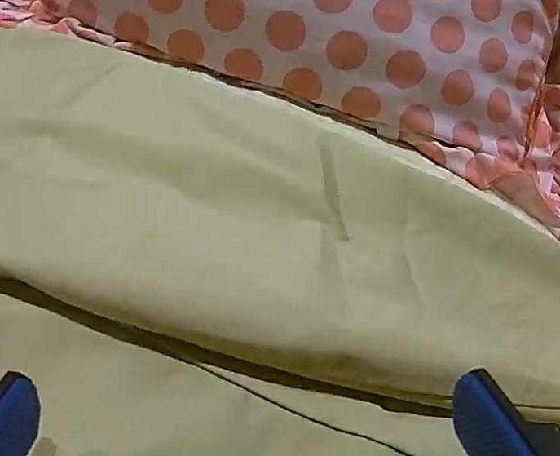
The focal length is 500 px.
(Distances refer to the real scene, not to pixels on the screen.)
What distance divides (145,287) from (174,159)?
105 millimetres

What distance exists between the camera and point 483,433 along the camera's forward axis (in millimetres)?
92

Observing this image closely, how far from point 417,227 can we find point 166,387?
5.86 inches

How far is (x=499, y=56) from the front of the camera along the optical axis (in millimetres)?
348

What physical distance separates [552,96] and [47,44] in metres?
0.437

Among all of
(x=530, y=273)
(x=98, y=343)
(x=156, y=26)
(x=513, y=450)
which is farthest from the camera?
(x=156, y=26)

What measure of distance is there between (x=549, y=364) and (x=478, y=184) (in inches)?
7.28

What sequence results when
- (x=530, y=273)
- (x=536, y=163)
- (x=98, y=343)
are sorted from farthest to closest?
(x=536, y=163) → (x=530, y=273) → (x=98, y=343)

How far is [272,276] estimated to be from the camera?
18.5 centimetres

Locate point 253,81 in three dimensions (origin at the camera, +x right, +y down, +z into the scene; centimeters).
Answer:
(-1.9, -10.5, 35.0)

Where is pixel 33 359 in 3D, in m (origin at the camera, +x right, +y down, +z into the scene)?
(-0.076, 0.040, 0.137)

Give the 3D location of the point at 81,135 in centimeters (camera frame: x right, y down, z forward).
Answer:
(-10.0, -4.8, 23.6)

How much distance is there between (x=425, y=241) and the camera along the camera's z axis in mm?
234

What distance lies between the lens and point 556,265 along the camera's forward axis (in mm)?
252

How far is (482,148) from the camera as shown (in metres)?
0.366

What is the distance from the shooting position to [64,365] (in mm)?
141

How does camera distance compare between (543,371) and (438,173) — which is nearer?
(543,371)

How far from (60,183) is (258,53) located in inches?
7.40

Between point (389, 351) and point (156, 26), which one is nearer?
point (389, 351)

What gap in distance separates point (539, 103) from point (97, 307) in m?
0.403

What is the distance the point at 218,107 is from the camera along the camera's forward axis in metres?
0.295

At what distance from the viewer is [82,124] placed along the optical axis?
0.793 feet
